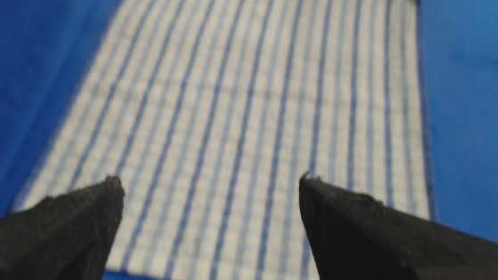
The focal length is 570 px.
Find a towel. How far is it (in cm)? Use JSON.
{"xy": [236, 78], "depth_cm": 47.8}
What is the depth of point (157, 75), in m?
0.48
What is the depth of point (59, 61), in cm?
48.2
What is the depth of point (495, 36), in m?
0.52
